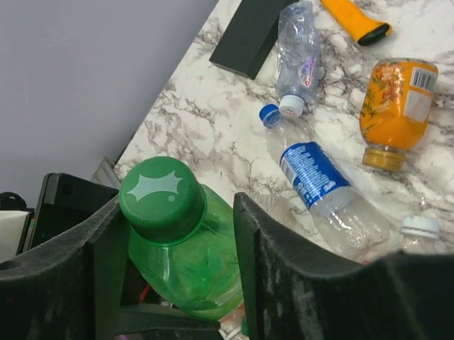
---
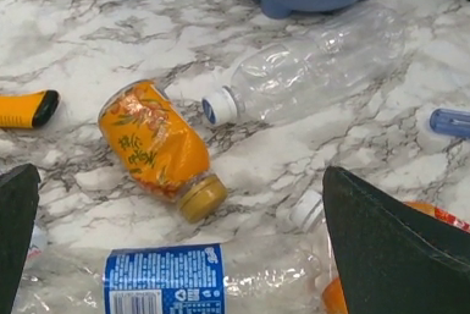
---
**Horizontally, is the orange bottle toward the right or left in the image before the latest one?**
right

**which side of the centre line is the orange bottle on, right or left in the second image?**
left

